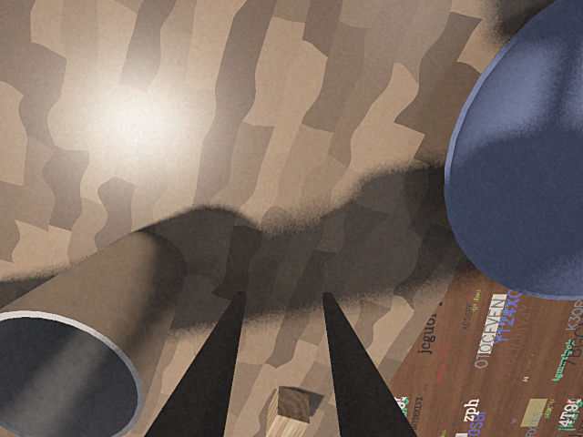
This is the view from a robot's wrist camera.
Question: Under 11 centimetres from my fingertips to the cube at (288, 413)? Return a boolean.
Answer: false

Question: How far sideways must you move the gripper to be aligned with the cup at (74, 363)? A rough figure will do. Write numbers in words.
Answer: left twelve centimetres

Question: If we only count the gripper's forward direction, how far is the cup at (74, 363) from the fingertips? A rough figure will do. Write numbers in words.
Answer: two centimetres

Question: Left of the end effector or right of it, where's point (9, 164)?
Answer: left

Question: What is the depth gap between the gripper fingertips and point (9, 164), along the approach direction only? A rough figure will do. Write numbers in words.
Answer: nine centimetres

Question: What's the left-right separation from the fingertips to point (471, 337)? A rough figure will do. Write numbers in words.
Answer: right fifteen centimetres

